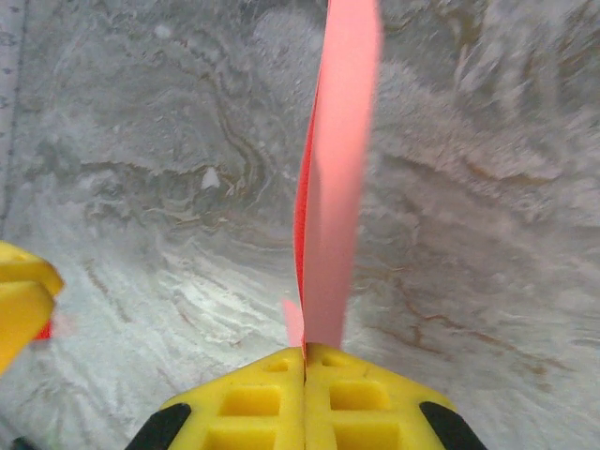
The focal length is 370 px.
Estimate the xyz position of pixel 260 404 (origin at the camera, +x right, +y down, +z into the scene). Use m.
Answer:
(-0.008, 0.036, 0.073)

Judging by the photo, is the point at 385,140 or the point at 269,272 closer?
the point at 385,140

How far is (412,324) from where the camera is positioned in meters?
0.185

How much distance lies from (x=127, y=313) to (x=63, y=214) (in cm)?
20.3

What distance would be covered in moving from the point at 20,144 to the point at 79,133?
0.754 feet

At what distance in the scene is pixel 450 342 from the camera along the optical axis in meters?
0.173

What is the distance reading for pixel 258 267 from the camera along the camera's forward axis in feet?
0.825

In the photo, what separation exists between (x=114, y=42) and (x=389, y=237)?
1.337 ft

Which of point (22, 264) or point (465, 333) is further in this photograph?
point (465, 333)

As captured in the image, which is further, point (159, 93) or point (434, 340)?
point (159, 93)

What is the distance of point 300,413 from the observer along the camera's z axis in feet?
0.201

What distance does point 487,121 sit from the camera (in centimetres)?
17.2

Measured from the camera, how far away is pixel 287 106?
9.80 inches

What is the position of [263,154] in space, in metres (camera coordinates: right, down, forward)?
(-0.026, -0.050, 0.258)

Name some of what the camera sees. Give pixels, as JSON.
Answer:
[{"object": "sheet", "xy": [338, 178]}]

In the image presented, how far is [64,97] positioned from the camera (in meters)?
0.497

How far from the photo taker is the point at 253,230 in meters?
0.257

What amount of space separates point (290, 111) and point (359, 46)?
0.059m
